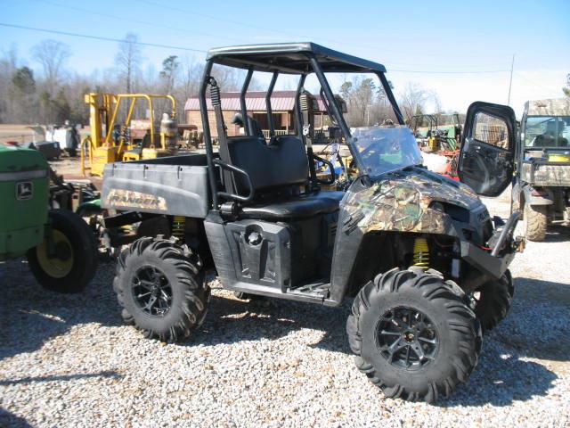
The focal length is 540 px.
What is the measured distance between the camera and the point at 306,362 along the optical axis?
4.40 m

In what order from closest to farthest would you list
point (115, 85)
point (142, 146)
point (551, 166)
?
point (551, 166) < point (142, 146) < point (115, 85)

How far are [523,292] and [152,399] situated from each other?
14.9 feet

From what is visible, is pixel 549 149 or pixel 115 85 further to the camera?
pixel 115 85

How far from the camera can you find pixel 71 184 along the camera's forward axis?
774 cm

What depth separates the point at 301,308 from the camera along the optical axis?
5637 millimetres

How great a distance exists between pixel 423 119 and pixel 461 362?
3120 cm

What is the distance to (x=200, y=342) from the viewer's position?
4781 mm

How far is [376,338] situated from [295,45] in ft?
7.47

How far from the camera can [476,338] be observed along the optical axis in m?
3.60

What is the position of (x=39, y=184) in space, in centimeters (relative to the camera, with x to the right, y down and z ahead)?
(-250, -30, 546)

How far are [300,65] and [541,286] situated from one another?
160 inches

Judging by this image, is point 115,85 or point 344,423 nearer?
point 344,423

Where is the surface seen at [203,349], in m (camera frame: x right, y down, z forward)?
(-0.70, 1.17, 4.63)

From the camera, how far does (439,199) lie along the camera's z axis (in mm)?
3848

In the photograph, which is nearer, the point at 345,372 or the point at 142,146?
the point at 345,372

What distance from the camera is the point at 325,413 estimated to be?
363 cm

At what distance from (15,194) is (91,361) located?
192cm

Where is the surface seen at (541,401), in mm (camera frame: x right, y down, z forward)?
(1811, 1322, 3787)

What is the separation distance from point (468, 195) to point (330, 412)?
1956 millimetres

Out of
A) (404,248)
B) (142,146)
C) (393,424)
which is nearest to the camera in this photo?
(393,424)

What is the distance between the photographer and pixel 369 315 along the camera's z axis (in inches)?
151

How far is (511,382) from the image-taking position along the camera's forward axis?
4.08 metres
